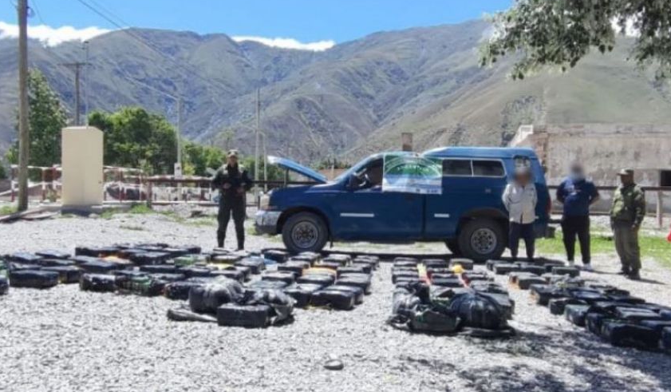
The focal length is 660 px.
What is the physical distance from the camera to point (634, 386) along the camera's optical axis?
498 centimetres

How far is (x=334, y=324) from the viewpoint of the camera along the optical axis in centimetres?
678

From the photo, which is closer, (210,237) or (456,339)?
(456,339)

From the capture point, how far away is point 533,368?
536 cm

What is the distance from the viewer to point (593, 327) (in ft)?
22.1

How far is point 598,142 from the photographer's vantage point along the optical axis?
33.8m

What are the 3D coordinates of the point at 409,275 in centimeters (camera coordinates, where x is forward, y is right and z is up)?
(963, 108, -115)

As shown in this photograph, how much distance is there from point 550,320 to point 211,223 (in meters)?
14.0

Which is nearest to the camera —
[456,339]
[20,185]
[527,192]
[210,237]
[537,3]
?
[456,339]

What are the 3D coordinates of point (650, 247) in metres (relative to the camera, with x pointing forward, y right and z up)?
(16.30, 7.81, -1.29)

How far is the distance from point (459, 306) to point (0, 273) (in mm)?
5740

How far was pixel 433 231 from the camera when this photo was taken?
507 inches

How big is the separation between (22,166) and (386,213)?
13.4 metres

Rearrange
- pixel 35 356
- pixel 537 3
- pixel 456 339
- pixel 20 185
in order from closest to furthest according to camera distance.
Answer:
pixel 35 356
pixel 456 339
pixel 537 3
pixel 20 185

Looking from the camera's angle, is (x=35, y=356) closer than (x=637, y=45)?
Yes

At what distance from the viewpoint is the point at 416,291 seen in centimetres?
722

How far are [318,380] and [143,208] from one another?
18728 mm

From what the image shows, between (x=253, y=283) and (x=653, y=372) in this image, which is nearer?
(x=653, y=372)

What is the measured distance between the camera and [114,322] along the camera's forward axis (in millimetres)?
6498

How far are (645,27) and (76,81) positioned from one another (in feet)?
183

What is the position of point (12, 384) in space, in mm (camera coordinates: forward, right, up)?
(4458, -2155, -1257)

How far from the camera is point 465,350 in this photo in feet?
19.3

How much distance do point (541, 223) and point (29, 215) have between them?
13489 mm
